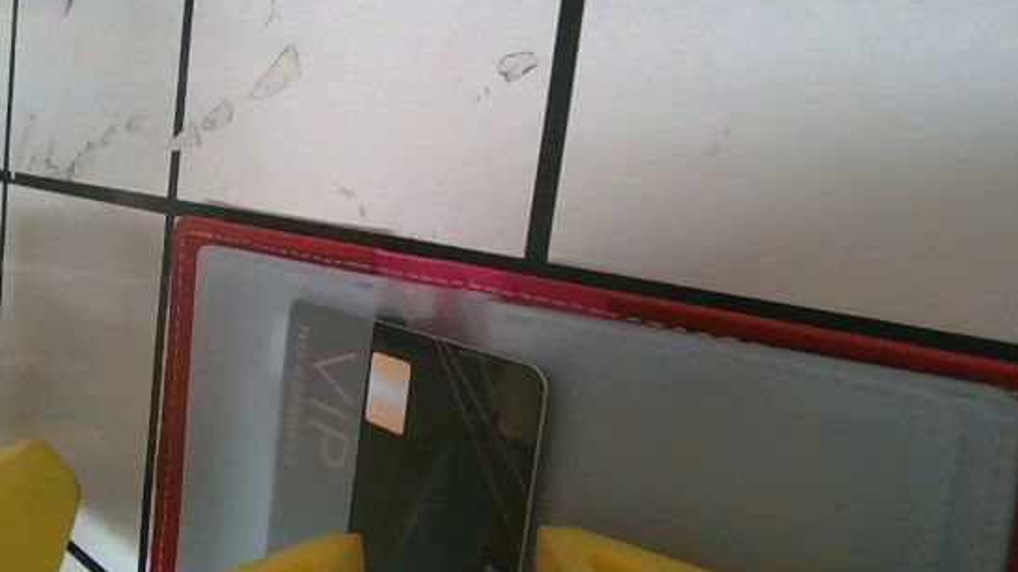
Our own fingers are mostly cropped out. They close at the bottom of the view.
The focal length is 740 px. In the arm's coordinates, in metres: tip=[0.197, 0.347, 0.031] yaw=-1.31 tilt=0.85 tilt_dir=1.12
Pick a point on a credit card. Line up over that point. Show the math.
Credit card: at (442, 477)
Going straight down, the gripper lands at: (519, 542)
Gap right in the picture ≈ -0.014 m
Gap up in the picture ≈ 0.007 m
Picture right, in the arm's axes = (cos(yaw), sin(yaw)) = (cos(-1.31), sin(-1.31)) = (0.258, -0.966)
Picture up, in the arm's axes = (-sin(yaw), cos(yaw)) = (0.966, 0.258)
Move = gap right * picture right + gap up * picture up = -0.014 * (0.258, -0.966) + 0.007 * (0.966, 0.258) = (0.003, 0.015) m
Target = tip + move = (0.197, 0.347) + (0.003, 0.015) = (0.200, 0.362) m
Distance to move = sqrt(0.003^2 + 0.015^2) = 0.015 m
Lined up already (within 0.02 m)? 0.015 < 0.02, so yes
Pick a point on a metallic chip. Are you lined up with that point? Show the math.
Metallic chip: at (386, 397)
Going straight down, the gripper lands at: (519, 542)
Gap right in the picture ≈ -0.025 m
Gap up in the picture ≈ 0.019 m
Picture right, in the arm's axes = (cos(yaw), sin(yaw)) = (cos(-1.31), sin(-1.31)) = (0.258, -0.966)
Picture up, in the arm's axes = (-sin(yaw), cos(yaw)) = (0.966, 0.258)
Move = gap right * picture right + gap up * picture up = -0.025 * (0.258, -0.966) + 0.019 * (0.966, 0.258) = (0.012, 0.029) m
Target = tip + move = (0.197, 0.347) + (0.012, 0.029) = (0.209, 0.376) m
Distance to move = sqrt(0.012^2 + 0.029^2) = 0.031 m
Lined up (within 0.02 m)? 0.031 >= 0.02, so no
